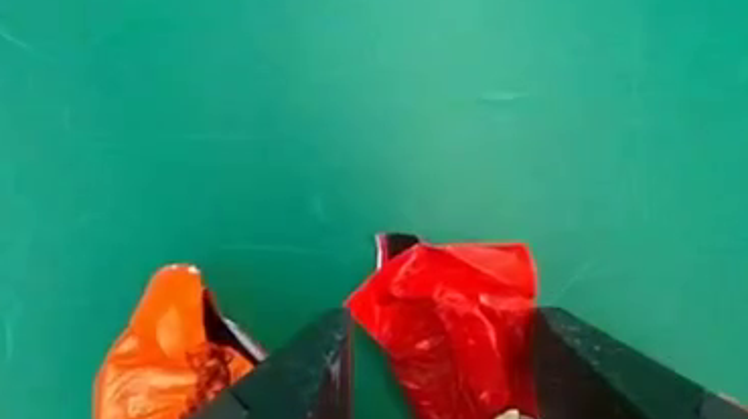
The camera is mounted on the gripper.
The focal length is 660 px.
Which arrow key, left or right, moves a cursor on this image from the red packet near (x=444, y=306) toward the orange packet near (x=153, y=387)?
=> left
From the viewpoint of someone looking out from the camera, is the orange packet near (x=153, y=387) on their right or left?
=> left
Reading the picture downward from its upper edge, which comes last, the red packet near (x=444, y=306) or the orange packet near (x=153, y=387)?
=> the orange packet
